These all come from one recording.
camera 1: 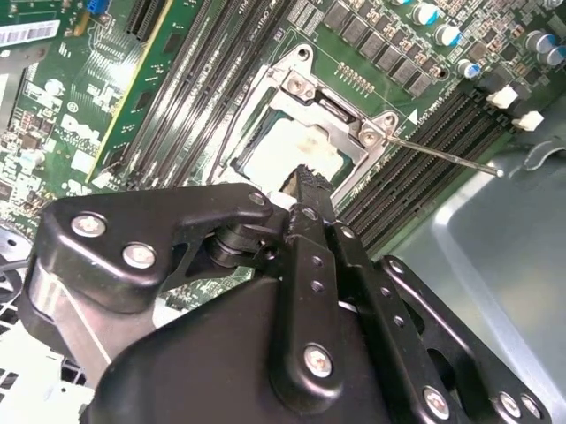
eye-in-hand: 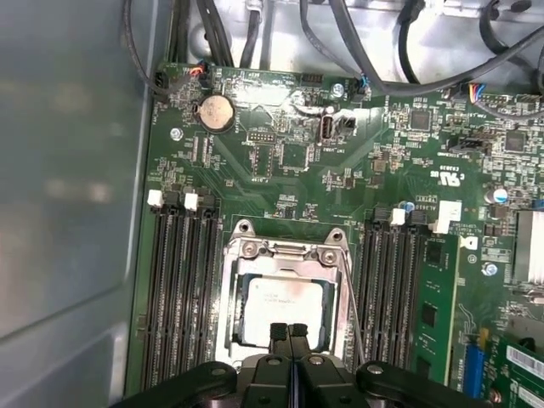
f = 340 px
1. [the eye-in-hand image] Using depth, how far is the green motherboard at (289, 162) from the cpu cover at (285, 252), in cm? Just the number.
5.3
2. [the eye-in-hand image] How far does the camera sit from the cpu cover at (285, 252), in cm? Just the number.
19.6
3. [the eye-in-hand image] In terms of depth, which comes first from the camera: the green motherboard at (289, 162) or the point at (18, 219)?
point at (18, 219)
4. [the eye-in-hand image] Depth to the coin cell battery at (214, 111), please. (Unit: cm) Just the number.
19.9
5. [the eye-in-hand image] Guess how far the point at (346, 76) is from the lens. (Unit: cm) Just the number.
20.4
